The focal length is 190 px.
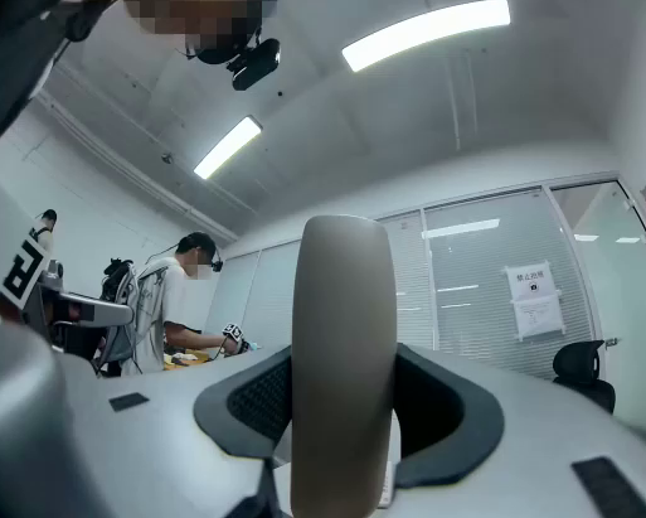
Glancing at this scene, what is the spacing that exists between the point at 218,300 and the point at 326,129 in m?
2.996

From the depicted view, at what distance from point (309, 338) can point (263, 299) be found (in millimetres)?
2317

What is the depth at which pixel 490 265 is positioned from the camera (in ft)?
3.294

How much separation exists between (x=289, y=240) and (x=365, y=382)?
94.23 inches

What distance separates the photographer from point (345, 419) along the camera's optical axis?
0.220 feet

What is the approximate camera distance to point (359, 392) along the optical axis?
0.070m

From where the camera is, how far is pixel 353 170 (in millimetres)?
2287

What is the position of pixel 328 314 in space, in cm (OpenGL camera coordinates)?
(0.2, -2.3, -7.9)

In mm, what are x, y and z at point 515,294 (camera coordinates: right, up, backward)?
(1187, -230, -835)

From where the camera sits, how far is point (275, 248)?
2.547 meters

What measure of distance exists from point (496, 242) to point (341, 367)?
1543 millimetres

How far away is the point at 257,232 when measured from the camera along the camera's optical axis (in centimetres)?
302.8

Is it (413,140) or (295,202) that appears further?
(295,202)

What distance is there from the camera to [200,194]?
330.6 cm

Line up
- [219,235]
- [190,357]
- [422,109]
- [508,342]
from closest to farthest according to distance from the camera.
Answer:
[508,342] < [422,109] < [190,357] < [219,235]

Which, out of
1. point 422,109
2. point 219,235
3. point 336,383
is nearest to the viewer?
point 336,383

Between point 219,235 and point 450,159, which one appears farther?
point 219,235

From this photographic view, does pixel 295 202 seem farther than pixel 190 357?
Yes

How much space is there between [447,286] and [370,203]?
3.703 ft

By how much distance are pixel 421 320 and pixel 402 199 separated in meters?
1.117

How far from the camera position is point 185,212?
2.710m

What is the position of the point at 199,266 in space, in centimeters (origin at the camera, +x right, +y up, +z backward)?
(-68.8, -4.3, -99.0)

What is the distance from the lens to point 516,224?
3.151ft
